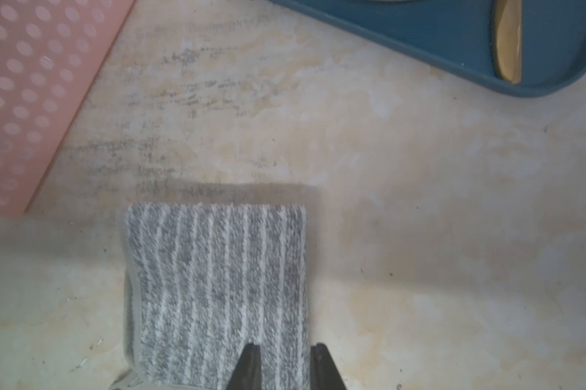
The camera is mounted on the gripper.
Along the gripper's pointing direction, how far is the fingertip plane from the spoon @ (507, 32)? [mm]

Looks like 142 millimetres.

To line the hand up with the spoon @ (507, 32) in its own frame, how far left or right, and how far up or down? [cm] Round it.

To center the spoon @ (507, 32) on the tool axis, the gripper moves 15 centimetres right and 11 centimetres up.

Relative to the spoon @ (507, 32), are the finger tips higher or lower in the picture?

The finger tips are lower in the picture.

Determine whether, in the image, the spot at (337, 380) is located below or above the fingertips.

The spot at (337, 380) appears below the fingertips in the image.

